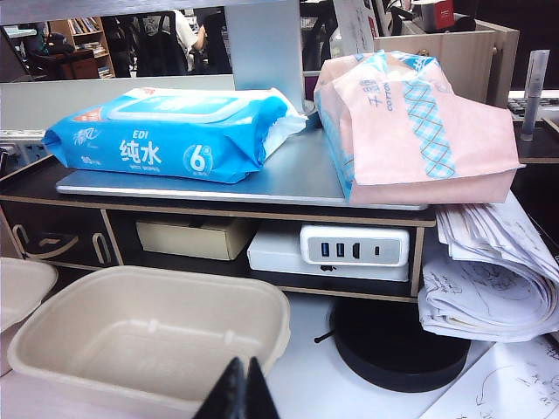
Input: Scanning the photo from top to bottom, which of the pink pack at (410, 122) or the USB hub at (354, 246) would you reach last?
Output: the USB hub
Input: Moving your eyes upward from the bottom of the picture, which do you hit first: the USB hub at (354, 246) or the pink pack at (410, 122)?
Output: the USB hub
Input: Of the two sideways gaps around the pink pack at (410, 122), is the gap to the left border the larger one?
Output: yes
